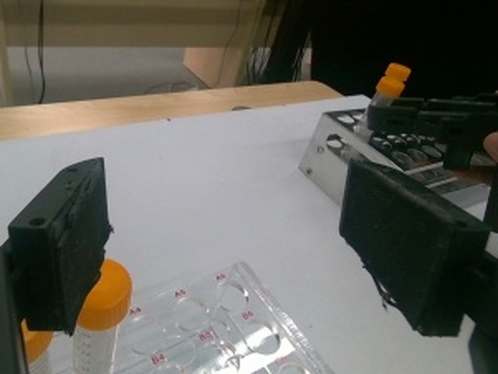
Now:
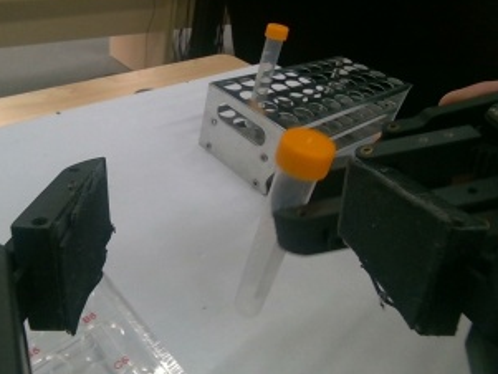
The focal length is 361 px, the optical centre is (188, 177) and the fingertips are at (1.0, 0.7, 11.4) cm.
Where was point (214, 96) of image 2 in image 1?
[325, 126]
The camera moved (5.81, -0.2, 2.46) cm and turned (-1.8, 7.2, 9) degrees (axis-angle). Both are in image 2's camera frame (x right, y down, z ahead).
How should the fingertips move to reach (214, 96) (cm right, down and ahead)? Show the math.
Match in image 1: (325, 126)
Lens distortion: small
Corrected for the turn = (325, 126) rotated by (1.8, -7.2, -9) degrees = (266, 100)
Shift in x = 266 - 214 = 52 px
Pixels from centre = 266 - 188 = 78 px
Depth = (focal length × move right - pixels from centre × move ahead) / shift = (361 × 5.81 - 78 × 2.46) / 52 = (2097.41 - 191.88) / 52 = 1905.53 / 52 = 36.6 cm
Right of the camera = (x - centre x) × depth / focal length = (214 - 188) × 36.6 / 361 = 2.6 cm
Down from the camera = (y - centre y) × depth / focal length = (96 - 177) × 36.6 / 361 = -8.2 cm
Offset = (right, down, depth) - fingertips = (2.6, -8.2, 36.6) - (1.0, 0.7, 11.4) = (1.6, -8.9, 25.2) cm
Would the fingertips close on that exact spot? no
